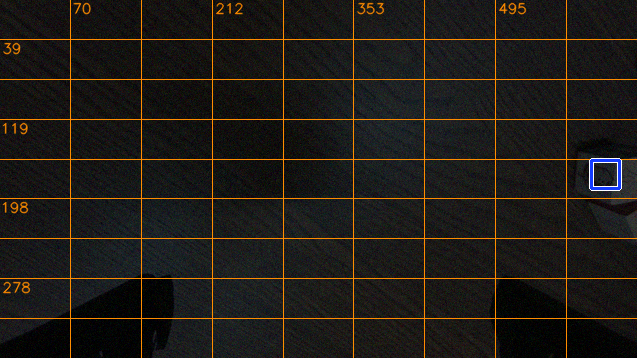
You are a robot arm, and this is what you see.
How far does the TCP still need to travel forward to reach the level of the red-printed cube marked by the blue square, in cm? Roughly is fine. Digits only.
12
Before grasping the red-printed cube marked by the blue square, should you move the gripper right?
yep
